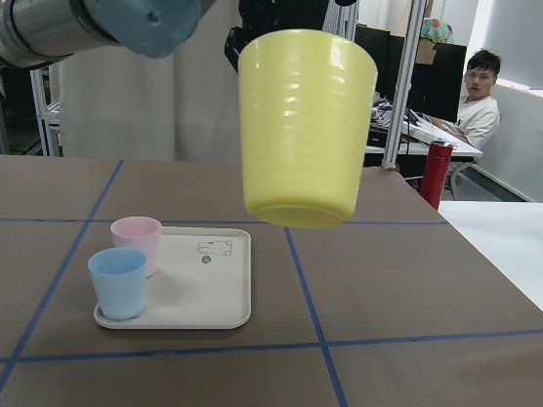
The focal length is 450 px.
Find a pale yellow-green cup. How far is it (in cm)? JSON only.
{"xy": [307, 80], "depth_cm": 24.7}
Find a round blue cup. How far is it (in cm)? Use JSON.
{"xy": [118, 267], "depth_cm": 66.4}
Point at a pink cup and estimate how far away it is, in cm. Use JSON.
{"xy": [133, 231], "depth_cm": 76.9}
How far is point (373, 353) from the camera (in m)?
0.640
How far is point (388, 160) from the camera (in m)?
1.407
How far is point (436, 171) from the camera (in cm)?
130.0
